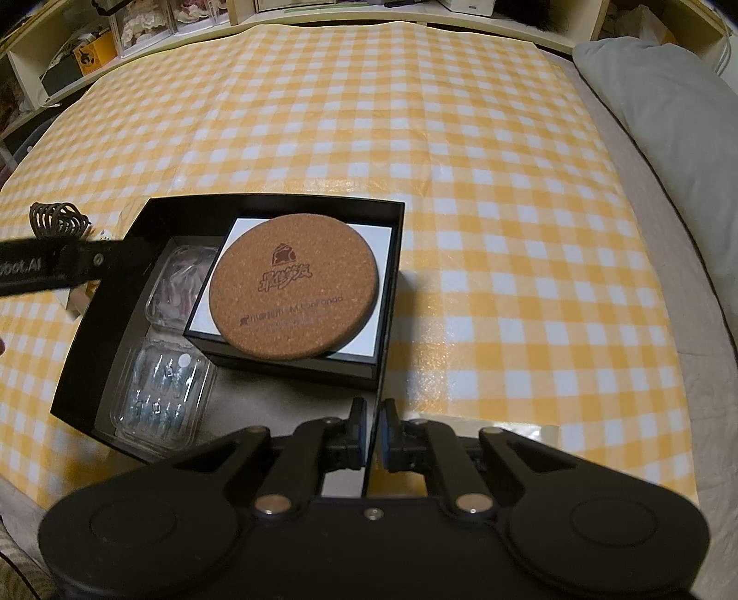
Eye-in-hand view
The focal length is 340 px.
1. Give the depth of the point at (554,159) relative to the camera. (in inches)
12.4 inches.
2. What's the z-distance of the point at (493,163) from the camera, in inches?
12.0 inches.
3. With the point at (297,324) as zero, what's the depth of the white insert seen at (240,230), in inches?
1.6 inches.
4. Would the round cork coaster seen at (294,286) be more than 3 inches from the camera in this shot? Reply YES or NO.
YES.
5. Judging from the image, how far is the white insert seen at (240,230) from the round cork coaster seen at (294,286), in inches?
2.7 inches.
6. Can you estimate how far the point at (603,91) is from the point at (554,159), in inches?
10.0 inches.
7. For the point at (129,120) and the point at (419,439), whose distance to the camera is larger?
The point at (129,120).
8. how far past the point at (664,402) is the point at (603,91), depth-wise
(in inches)
6.5 inches.
